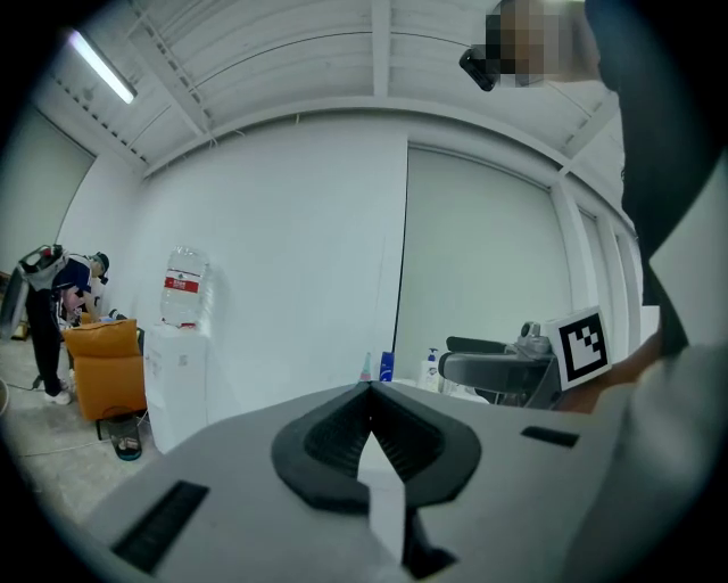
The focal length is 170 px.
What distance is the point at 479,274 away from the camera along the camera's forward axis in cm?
93.5

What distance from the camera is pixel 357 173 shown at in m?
0.922

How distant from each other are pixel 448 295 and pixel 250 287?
3.570 ft

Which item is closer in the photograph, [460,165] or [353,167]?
[353,167]

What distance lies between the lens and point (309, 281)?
80.7 centimetres

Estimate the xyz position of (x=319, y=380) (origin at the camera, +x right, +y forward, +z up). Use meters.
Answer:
(-0.215, 0.718, -0.406)

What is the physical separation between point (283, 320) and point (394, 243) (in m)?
0.659

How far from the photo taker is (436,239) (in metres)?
0.983

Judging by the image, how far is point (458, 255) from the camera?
960 mm

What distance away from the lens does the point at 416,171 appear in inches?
42.90

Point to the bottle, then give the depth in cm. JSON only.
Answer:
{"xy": [366, 366], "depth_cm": 47.3}

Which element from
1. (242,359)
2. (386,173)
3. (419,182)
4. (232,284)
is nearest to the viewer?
(242,359)

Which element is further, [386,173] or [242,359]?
[386,173]

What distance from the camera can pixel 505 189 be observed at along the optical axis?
3.458ft

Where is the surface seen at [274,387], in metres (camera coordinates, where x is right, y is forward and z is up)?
(-0.443, 0.712, -0.464)

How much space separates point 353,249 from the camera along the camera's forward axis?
2.716 feet

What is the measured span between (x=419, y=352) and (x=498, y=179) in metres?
1.535

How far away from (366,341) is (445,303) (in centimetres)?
49.5
